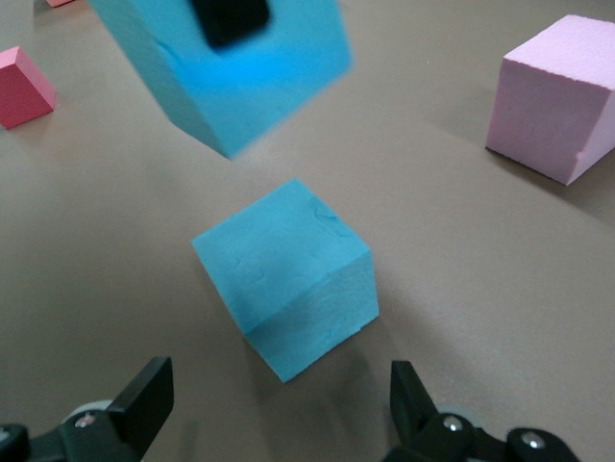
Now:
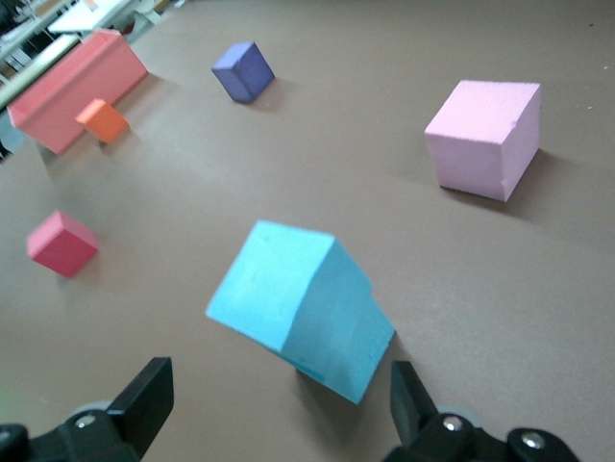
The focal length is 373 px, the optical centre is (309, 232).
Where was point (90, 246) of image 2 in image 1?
[46, 104]
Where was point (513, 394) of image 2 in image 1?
[521, 418]
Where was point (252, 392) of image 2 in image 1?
[171, 314]
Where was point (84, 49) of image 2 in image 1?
out of view
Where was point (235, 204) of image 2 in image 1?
hidden
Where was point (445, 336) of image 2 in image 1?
[445, 319]
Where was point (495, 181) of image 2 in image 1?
[569, 151]
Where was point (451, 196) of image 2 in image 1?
[496, 162]
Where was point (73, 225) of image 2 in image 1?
[31, 70]
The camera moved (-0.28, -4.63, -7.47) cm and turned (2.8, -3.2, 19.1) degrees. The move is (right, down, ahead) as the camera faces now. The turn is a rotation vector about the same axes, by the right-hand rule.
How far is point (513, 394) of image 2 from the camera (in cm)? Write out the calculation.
In image 1: (521, 418)
Lens distortion: small
Corrected for the turn = (521, 418) rotated by (-2.8, 3.2, -19.1) degrees = (610, 360)
Parallax in x = 610 - 513 = 97 px
Pixels from centre = 610 - 309 = 301 px
Depth = (focal length * move right - pixels from centre * move ahead) / parallax = (373 * (-0.28) - 301 * (-7.47)) / 97 = (-104.44 - (-2248.47)) / 97 = 2144.03 / 97 = 22.1 cm
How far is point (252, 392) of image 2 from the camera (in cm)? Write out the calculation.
In image 1: (171, 314)
Lens distortion: small
Corrected for the turn = (171, 314) rotated by (-2.8, 3.2, -19.1) degrees = (229, 369)
Parallax in x = 229 - 252 = -23 px
Pixels from centre = 229 - 309 = -80 px
Depth = (focal length * move right - pixels from centre * move ahead) / parallax = (373 * (-0.28) - (-80) * (-7.47)) / (-23) = (-104.44 - 597.6) / (-23) = -702.04 / (-23) = 30.5 cm
